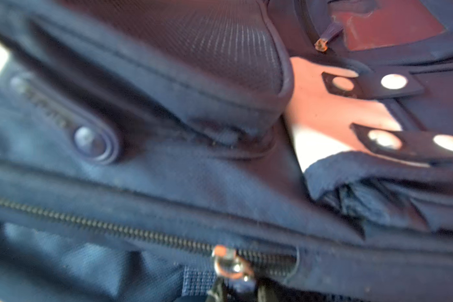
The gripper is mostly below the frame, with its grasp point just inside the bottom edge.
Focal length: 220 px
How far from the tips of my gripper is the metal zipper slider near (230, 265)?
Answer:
Distance is 0.027 m.
